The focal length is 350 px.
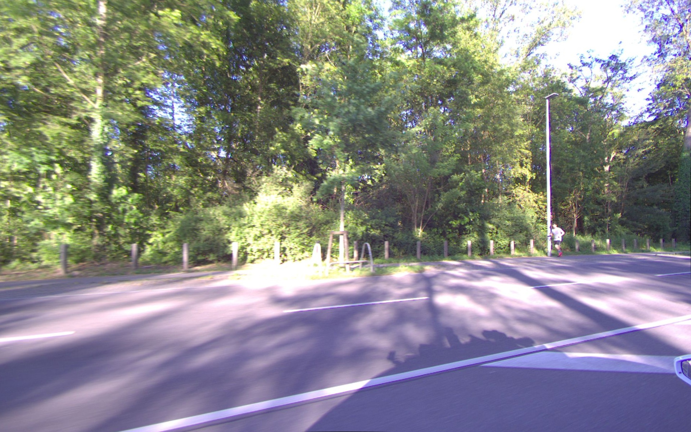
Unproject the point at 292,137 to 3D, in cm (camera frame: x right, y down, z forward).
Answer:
(-276, -384, 1756)

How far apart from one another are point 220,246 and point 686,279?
14.9 meters

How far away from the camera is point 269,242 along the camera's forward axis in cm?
1397

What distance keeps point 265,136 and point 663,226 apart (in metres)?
35.3

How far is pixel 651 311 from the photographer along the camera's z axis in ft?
20.6

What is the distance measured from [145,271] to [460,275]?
972 centimetres

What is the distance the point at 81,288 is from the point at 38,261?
17.8 feet

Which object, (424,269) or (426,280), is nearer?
(426,280)

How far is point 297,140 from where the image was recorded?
1820 centimetres

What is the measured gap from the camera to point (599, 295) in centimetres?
758

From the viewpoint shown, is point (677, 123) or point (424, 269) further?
point (677, 123)

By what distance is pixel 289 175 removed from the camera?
17898 millimetres

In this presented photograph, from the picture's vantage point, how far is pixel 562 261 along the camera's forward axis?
14.8m

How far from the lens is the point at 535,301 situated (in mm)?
6955

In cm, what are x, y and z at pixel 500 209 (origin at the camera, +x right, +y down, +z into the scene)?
(874, -50, 2039)

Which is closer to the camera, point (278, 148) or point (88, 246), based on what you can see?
point (88, 246)

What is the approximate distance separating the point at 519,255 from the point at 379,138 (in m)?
11.4

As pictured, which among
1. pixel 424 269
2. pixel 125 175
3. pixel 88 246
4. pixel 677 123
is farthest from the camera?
pixel 677 123

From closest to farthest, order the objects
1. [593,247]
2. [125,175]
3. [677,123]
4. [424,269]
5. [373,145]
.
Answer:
1. [373,145]
2. [424,269]
3. [125,175]
4. [593,247]
5. [677,123]

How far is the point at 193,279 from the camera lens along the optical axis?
9111 millimetres

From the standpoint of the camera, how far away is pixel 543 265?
1285cm

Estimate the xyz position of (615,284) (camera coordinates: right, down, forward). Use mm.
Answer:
(6849, 1631, 9056)

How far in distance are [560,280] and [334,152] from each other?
25.1ft
